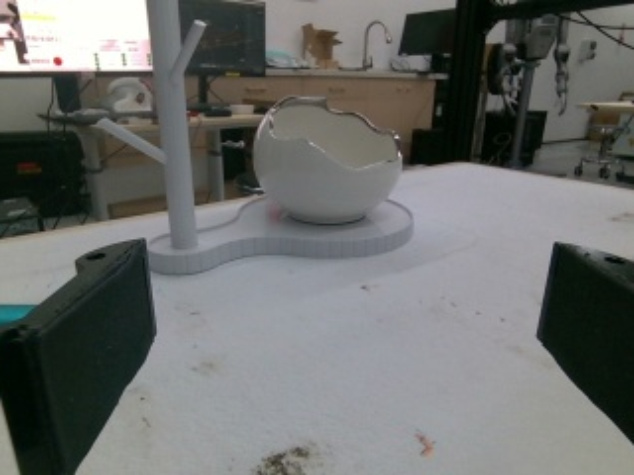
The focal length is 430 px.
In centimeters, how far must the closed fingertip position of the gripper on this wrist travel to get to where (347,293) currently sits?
18.0

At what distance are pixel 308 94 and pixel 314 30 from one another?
448 millimetres

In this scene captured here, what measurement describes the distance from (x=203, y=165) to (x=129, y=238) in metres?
1.791

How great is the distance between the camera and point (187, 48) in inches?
10.43

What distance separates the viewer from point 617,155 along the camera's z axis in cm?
406.8

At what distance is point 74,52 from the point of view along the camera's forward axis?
1453 mm

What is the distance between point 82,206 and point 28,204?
87.4 cm

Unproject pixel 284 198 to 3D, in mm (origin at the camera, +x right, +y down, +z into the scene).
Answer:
(-28, -33, 368)

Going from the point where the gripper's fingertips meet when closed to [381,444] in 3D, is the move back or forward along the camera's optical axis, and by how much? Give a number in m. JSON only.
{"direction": "forward", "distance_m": 0.057}

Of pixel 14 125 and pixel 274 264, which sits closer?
pixel 274 264

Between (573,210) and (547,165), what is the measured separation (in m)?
4.050

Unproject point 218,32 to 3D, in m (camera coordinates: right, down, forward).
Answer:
(-0.402, -0.838, 1.739)

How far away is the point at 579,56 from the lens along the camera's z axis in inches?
161.19

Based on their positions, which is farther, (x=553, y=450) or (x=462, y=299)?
(x=462, y=299)

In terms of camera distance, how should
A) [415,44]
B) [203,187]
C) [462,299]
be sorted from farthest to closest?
[415,44], [203,187], [462,299]

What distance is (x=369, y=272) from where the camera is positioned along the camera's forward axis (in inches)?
12.84

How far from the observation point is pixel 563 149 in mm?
4448

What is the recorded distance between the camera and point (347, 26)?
304.8cm

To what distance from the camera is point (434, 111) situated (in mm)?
3501

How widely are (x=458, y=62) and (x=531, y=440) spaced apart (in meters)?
1.647

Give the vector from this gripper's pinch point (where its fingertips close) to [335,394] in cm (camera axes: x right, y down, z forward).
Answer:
(0.3, 6.5, 8.4)

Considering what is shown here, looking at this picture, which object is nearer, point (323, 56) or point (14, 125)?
point (14, 125)

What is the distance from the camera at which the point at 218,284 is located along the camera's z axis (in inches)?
11.83

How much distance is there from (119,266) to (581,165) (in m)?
4.685

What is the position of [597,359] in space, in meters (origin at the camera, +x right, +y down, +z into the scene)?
(0.049, 0.021, 0.077)

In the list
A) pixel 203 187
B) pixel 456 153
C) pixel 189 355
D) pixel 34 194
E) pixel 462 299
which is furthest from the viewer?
pixel 34 194

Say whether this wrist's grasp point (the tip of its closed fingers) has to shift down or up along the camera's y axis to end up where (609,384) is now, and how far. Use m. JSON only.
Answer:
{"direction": "down", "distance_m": 0.017}
